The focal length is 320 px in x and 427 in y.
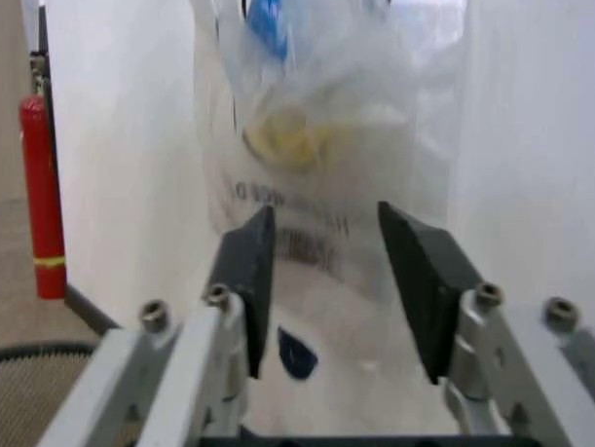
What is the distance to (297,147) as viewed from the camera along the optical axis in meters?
0.375

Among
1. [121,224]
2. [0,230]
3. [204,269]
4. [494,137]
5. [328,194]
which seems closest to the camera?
[494,137]

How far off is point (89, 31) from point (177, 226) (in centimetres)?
38.9

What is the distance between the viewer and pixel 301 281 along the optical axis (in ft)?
1.327

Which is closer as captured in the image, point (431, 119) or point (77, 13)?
point (431, 119)

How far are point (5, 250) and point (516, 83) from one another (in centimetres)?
154.2

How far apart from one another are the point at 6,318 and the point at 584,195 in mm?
1117

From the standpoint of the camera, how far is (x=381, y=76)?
299 mm

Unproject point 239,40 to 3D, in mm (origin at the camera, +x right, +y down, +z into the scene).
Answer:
(-76, -178, 409)

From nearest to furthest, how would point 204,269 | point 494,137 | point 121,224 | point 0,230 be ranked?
1. point 494,137
2. point 204,269
3. point 121,224
4. point 0,230

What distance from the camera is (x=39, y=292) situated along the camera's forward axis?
883 mm

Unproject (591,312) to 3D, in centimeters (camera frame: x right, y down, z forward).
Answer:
(23.7, 5.3, 25.3)

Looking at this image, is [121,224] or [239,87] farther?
[121,224]

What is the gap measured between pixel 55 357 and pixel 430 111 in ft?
2.664

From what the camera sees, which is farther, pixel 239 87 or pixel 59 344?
pixel 59 344

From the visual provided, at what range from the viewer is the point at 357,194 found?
1.106ft

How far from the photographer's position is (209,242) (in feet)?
1.640

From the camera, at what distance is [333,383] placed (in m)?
0.398

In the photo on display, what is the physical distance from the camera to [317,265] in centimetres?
38.7

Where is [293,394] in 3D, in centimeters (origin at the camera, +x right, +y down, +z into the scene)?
(-0.6, 17.9, 43.7)

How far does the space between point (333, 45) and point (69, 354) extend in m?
0.743

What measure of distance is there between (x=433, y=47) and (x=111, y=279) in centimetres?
72.2

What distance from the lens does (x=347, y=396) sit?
39.0 cm
